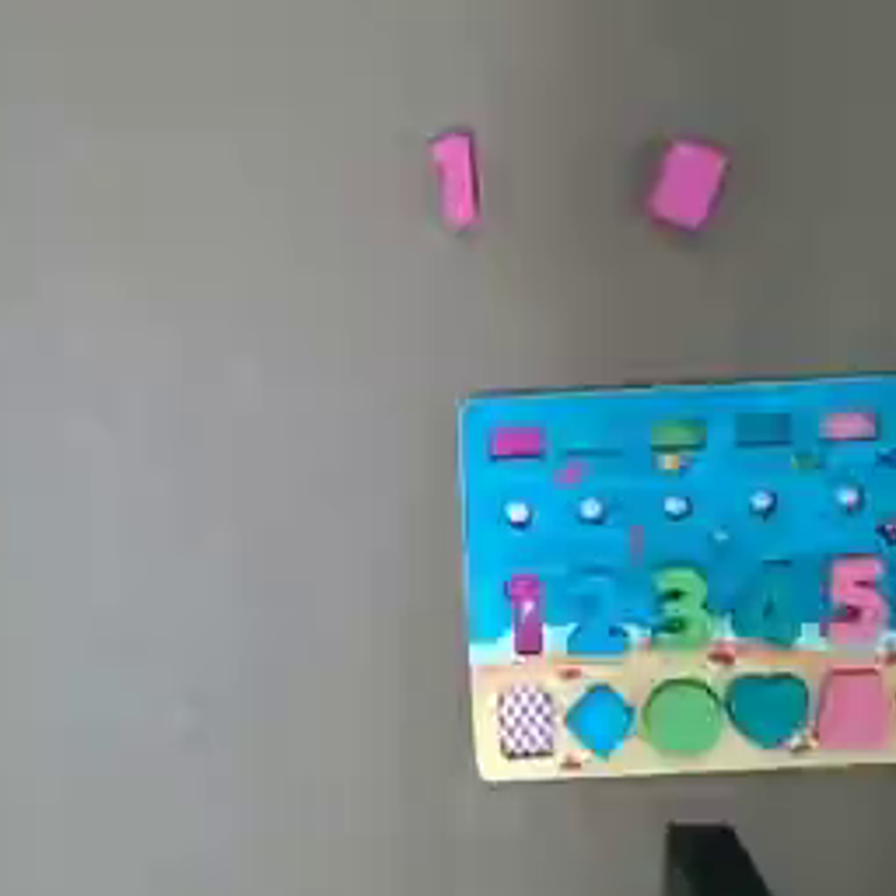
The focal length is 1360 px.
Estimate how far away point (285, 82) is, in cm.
59.4
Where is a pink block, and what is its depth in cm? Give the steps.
Pixel: (687, 183)
Edges: (673, 226), (701, 143)
Size in pixels = sqrt((701 - 673)^2 + (226 - 143)^2) = 88 px
Actual size ≈ 3.7 cm
Depth = focal length * actual size / size in pixels = 1360 * 3.7 / 88 = 57.2 cm
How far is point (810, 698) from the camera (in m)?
0.62
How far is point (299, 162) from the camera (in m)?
0.60
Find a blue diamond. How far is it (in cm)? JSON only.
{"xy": [603, 715], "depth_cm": 62.4}
